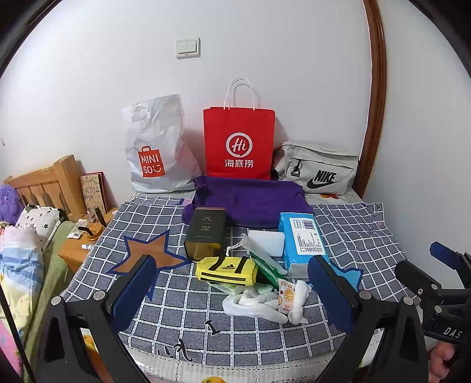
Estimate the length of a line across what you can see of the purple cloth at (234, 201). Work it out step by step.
Actual span ≈ 34.5 cm
Endpoints: (193, 199), (309, 206)
Apparent span = sqrt((309 - 193)^2 + (206 - 199)^2) = 116 px
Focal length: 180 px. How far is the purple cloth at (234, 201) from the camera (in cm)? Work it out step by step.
Depth = focal length * actual span / apparent span = 180 * 34.5 / 116 = 53.5 cm
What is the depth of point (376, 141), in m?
0.59
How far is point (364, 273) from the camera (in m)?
0.32
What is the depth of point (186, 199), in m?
0.57
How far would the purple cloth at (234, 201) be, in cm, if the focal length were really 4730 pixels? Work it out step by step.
Depth = focal length * actual span / apparent span = 4730 * 34.5 / 116 = 1406.8 cm
